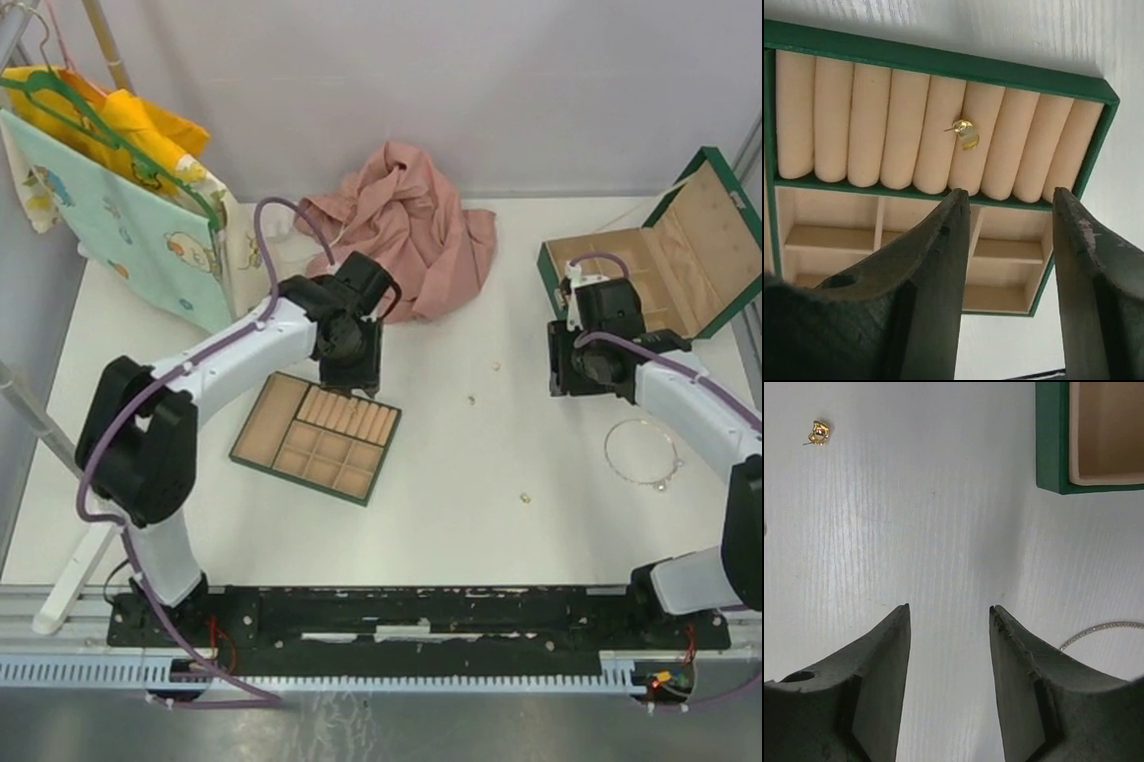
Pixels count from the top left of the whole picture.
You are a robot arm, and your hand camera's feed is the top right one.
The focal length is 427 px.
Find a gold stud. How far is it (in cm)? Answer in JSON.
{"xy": [964, 133], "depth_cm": 19.4}
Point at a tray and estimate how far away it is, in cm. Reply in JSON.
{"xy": [886, 45], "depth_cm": 18.4}
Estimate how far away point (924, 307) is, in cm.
7.2
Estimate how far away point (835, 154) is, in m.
0.192
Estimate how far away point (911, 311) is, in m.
0.063
